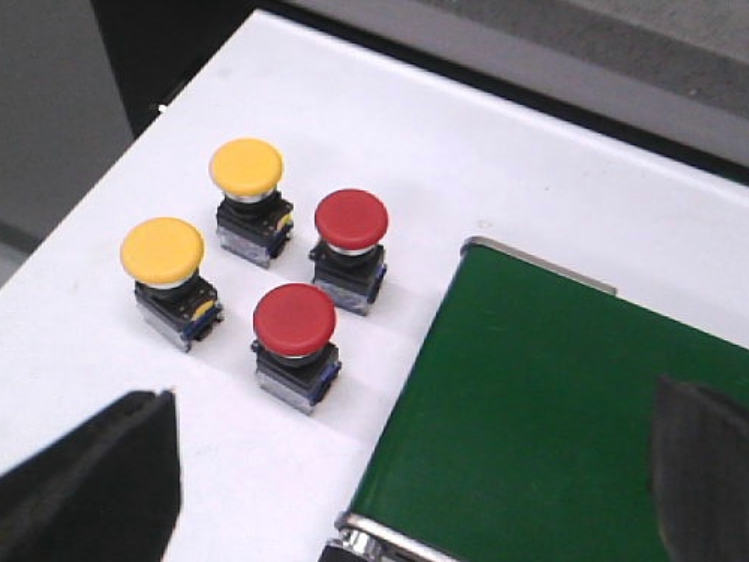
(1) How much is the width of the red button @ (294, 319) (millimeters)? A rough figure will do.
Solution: around 37 millimetres
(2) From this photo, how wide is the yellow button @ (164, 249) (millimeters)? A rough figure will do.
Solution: around 38 millimetres
